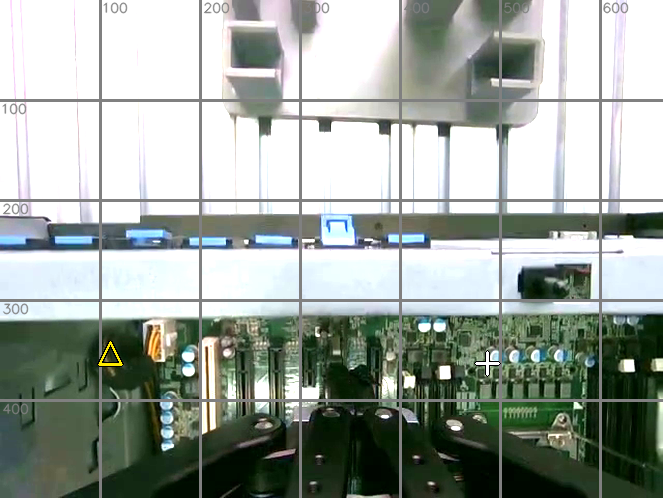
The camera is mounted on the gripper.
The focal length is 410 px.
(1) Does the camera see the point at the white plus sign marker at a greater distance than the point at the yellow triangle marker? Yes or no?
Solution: Yes.
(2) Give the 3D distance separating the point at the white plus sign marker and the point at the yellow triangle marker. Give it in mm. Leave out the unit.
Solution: 217
